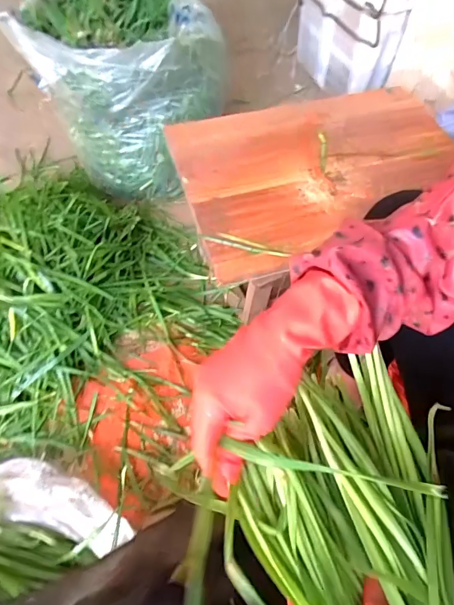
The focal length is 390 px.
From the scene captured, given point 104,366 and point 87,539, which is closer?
point 87,539

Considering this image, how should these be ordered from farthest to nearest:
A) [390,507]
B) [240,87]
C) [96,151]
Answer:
[240,87], [96,151], [390,507]

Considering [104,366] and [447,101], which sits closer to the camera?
[104,366]

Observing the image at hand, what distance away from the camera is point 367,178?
2.263 feet

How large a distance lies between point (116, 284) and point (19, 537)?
1.531 feet

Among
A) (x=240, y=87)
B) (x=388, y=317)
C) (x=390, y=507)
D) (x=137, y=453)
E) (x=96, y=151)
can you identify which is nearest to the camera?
(x=390, y=507)

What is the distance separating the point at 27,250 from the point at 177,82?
1.619 ft

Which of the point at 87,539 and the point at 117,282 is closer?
the point at 87,539

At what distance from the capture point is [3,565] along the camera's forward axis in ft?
2.02

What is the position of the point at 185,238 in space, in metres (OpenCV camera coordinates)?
(-0.107, -0.167, 0.988)

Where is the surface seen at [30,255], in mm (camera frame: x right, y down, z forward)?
(-383, -93, 752)

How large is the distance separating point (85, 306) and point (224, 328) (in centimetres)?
29.3

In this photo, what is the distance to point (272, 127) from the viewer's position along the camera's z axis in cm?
74.4

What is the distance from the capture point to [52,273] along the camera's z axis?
0.77 meters

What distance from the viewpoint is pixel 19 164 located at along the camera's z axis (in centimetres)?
111.4

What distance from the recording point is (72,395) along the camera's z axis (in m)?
0.78

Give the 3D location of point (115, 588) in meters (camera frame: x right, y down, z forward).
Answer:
(-0.097, 0.248, 0.356)

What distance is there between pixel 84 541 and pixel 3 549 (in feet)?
0.46

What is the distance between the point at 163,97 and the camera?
875 mm

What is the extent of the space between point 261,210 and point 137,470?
51.9 centimetres

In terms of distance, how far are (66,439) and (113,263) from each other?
14.46 inches

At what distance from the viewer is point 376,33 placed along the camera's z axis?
0.98 meters

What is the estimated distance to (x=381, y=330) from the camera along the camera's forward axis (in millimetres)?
314
